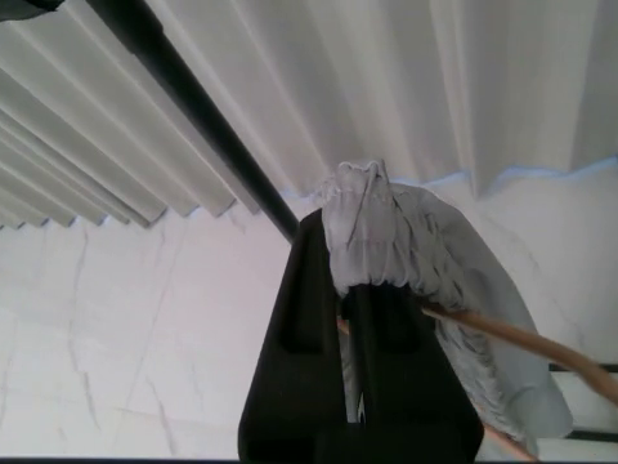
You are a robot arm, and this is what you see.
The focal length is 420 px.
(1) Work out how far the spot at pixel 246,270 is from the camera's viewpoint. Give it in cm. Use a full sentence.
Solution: The camera sees the spot at pixel 246,270 at a depth of 149.4 cm.
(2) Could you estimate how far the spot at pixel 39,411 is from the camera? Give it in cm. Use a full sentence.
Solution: In this image, the depth of the spot at pixel 39,411 is roughly 150.5 cm.
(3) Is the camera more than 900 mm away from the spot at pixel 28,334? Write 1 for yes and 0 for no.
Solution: 1
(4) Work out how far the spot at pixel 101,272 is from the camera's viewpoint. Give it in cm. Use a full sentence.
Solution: The estimated depth of the spot at pixel 101,272 from the camera is 175.9 cm.
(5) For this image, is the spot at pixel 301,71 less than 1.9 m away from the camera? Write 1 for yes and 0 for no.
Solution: 1
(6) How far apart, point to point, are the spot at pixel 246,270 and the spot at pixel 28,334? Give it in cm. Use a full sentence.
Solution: distance from the spot at pixel 246,270 to the spot at pixel 28,334 is roughly 104.1 cm
